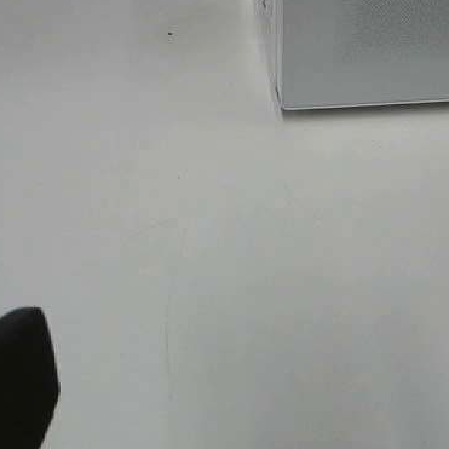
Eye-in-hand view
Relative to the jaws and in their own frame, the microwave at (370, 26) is 7.1 cm to the right, 4.0 cm up and 41.3 cm forward.
